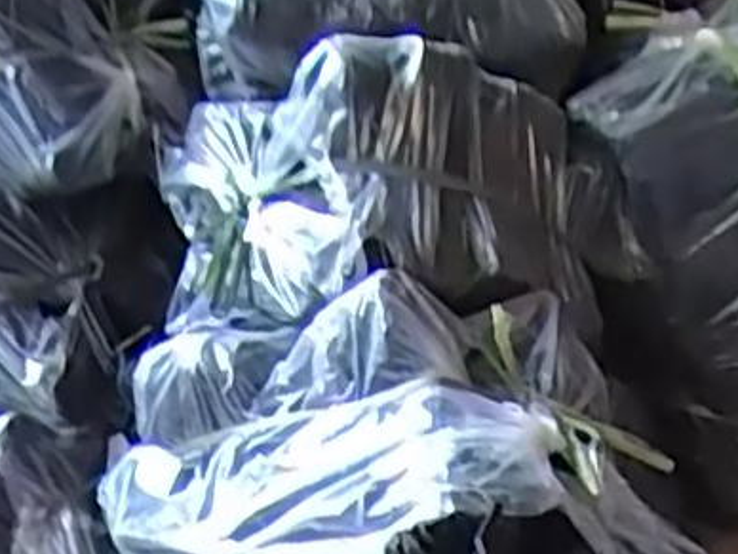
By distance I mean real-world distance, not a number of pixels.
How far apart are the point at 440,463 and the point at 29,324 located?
0.534m

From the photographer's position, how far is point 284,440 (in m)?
0.893

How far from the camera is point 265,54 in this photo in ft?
3.526

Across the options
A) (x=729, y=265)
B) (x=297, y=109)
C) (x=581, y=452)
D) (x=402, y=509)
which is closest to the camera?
(x=402, y=509)

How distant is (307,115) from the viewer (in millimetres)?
1019

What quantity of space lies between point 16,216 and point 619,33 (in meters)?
0.717

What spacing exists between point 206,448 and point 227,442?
0.137ft

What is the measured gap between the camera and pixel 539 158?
3.485ft

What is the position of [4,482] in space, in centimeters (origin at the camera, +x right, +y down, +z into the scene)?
(-35.4, 19.9, 105.6)

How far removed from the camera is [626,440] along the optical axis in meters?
0.894

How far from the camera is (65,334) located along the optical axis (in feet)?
3.707

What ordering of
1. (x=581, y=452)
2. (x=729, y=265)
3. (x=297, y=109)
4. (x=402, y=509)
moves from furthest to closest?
(x=729, y=265) > (x=297, y=109) > (x=581, y=452) > (x=402, y=509)

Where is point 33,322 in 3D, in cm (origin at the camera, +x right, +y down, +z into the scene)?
(-34.7, 4.7, 112.3)

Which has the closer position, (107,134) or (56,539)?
(56,539)

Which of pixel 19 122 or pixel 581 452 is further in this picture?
pixel 19 122

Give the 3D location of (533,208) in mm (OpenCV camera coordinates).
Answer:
(165, -69, 1109)

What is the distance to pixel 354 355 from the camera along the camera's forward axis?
34.65 inches

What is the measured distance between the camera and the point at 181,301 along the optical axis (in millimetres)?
1105

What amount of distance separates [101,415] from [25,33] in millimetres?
417

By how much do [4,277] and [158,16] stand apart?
356 mm

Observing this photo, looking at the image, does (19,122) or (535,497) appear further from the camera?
(19,122)

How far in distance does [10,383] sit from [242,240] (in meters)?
0.295

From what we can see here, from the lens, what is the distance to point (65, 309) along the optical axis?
3.704ft
